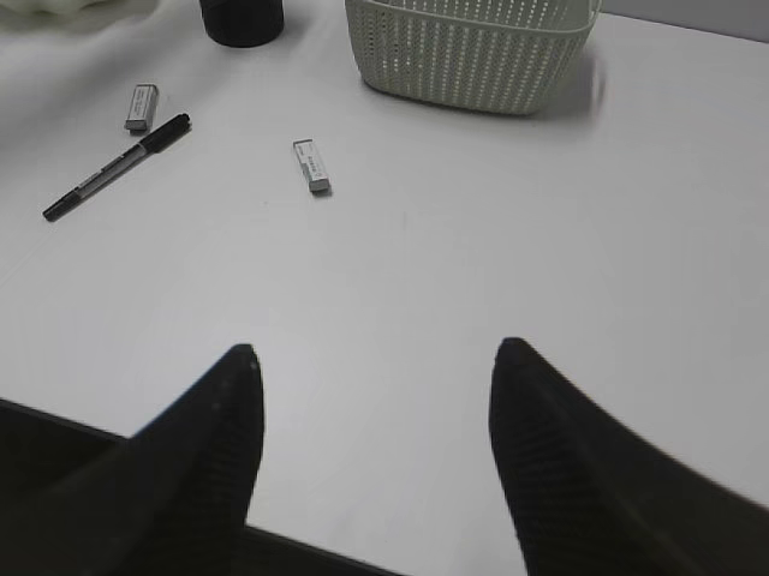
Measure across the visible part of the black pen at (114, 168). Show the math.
Physical size ≈ 13.2 cm
Opposite edges: (45, 215), (189, 120)
Apparent size = √((189 - 45)² + (215 - 120)²) = 173 px
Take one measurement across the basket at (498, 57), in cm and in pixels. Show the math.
Physical size ≈ 18.1 cm
Opposite edges: (355, 57), (574, 57)
Apparent size = 574 - 355 = 219 px
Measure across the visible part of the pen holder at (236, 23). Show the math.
Physical size ≈ 7.3 cm
Opposite edges: (204, 24), (282, 24)
Apparent size = 282 - 204 = 78 px
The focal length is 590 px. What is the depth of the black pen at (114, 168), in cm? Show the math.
Depth = focal length · physical size / apparent size = 590 · 13.2 / 173 = 45.0 cm
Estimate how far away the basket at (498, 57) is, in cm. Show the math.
Depth = focal length · physical size / apparent size = 590 · 18.1 / 219 = 48.8 cm
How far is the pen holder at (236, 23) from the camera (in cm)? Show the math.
Depth = focal length · physical size / apparent size = 590 · 7.3 / 78 = 55.2 cm
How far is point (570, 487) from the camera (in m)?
0.08
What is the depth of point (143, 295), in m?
0.40
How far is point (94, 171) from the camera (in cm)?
46.1
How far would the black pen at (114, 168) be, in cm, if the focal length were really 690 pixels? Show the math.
Depth = focal length · physical size / apparent size = 690 · 13.2 / 173 = 52.6 cm
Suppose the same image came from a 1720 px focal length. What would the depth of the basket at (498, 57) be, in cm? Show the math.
Depth = focal length · physical size / apparent size = 1720 · 18.1 / 219 = 142.2 cm
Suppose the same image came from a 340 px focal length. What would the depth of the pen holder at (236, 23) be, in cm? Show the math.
Depth = focal length · physical size / apparent size = 340 · 7.3 / 78 = 31.8 cm
